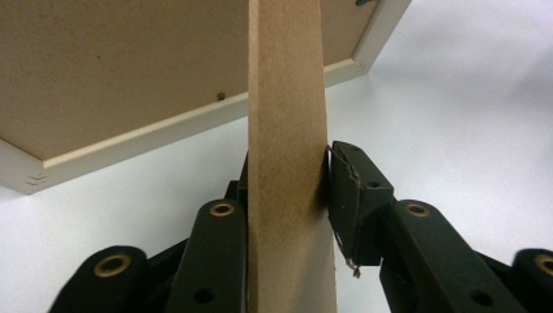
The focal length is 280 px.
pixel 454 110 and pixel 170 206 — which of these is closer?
pixel 170 206

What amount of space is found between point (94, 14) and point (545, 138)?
282 mm

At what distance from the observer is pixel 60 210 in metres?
0.166

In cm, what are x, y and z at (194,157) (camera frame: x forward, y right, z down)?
(18.7, -5.4, 0.0)

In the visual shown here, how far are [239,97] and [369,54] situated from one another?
0.106 m

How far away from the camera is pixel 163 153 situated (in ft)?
0.617

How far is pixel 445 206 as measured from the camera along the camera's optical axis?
17.2 cm

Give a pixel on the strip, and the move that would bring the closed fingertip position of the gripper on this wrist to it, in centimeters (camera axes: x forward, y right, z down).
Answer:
[287,131], offset (-3.3, -0.6, -1.5)

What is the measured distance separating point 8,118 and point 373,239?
6.42 inches

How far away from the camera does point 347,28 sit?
18.7 centimetres

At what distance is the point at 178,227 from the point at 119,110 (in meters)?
0.073

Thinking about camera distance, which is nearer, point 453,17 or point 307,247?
point 307,247

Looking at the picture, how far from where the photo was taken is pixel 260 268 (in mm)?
66

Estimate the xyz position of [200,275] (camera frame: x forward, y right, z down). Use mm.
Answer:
(52, -14, 22)

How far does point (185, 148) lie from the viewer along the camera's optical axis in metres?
0.190

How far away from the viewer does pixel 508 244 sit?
16.0cm

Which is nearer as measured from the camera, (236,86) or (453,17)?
(236,86)

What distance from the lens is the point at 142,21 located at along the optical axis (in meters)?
0.122
